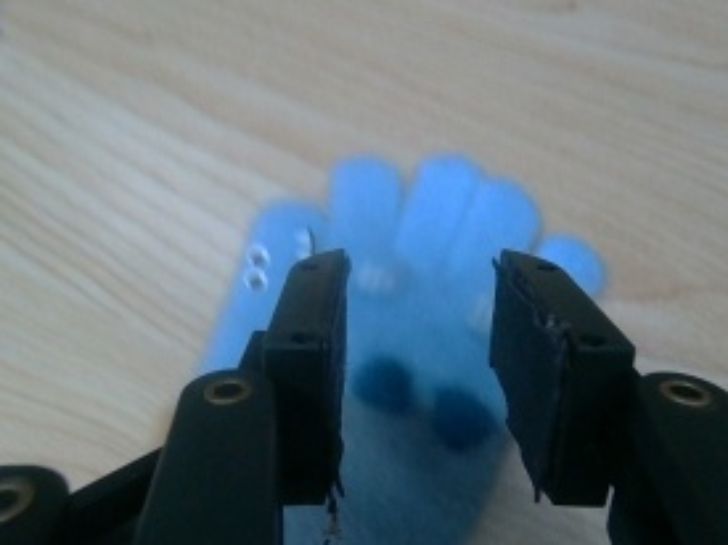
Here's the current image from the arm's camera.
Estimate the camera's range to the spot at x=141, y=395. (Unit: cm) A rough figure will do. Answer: 14cm
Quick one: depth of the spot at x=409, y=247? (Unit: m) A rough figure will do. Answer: 0.15m
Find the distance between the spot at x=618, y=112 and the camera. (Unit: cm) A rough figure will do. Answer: 19cm
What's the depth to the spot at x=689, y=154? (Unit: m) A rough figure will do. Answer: 0.18m
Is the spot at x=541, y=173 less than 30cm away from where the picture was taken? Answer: Yes
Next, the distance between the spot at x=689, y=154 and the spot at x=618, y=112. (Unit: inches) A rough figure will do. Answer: 1in
